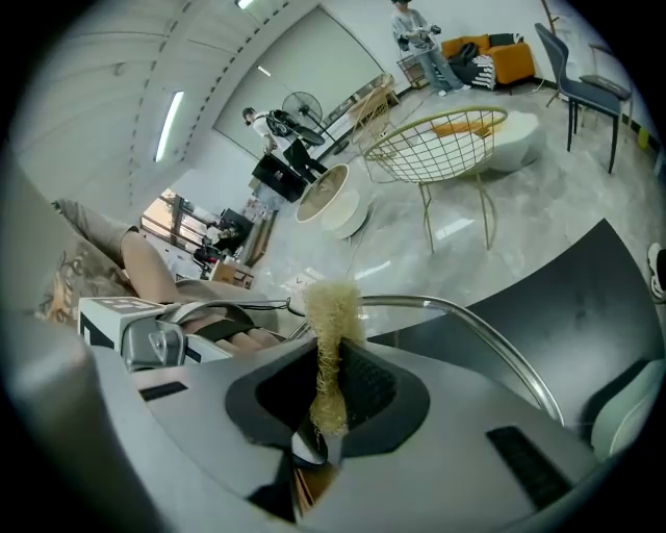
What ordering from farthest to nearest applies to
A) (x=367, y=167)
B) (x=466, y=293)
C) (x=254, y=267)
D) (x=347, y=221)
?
(x=254, y=267) > (x=367, y=167) > (x=347, y=221) > (x=466, y=293)

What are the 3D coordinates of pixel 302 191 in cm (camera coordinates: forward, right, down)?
(314.0, -64.2, -154.3)

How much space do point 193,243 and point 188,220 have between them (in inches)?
26.89

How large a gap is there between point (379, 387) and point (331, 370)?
1.71 inches

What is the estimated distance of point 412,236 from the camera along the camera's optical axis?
3.239 feet

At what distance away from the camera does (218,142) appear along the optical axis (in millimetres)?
2834

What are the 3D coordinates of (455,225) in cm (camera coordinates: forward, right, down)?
(79.1, 73.6, -23.0)

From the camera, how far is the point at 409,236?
1004mm

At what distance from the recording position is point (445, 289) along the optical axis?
0.721 meters

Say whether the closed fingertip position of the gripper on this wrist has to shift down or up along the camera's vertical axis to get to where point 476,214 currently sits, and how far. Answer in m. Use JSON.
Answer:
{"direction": "up", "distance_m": 0.340}

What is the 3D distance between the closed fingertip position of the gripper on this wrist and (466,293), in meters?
0.866

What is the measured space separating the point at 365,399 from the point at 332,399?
0.129 ft

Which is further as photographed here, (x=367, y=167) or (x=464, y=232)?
(x=367, y=167)

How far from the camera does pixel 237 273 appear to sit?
9.665 feet

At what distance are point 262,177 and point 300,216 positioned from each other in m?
2.293

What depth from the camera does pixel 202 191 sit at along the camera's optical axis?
3452mm

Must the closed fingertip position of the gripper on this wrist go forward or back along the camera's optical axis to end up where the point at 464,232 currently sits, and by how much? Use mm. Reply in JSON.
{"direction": "forward", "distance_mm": 633}

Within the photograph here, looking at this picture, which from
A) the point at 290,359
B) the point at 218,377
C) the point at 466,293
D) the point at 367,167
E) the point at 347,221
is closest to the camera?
the point at 218,377

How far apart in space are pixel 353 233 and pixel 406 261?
59.2 cm

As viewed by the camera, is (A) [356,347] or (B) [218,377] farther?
(A) [356,347]

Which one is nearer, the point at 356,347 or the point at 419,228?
the point at 356,347

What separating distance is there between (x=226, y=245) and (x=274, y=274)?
8.219 ft

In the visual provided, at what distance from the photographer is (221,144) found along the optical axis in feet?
9.460

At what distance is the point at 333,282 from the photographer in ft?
0.353

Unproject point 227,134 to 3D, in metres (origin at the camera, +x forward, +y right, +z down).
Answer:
(2.802, -2.603, -3.193)

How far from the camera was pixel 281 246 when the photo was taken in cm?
246.1

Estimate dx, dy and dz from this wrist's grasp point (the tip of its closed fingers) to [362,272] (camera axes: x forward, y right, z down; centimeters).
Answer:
(107.0, 23.5, 1.2)
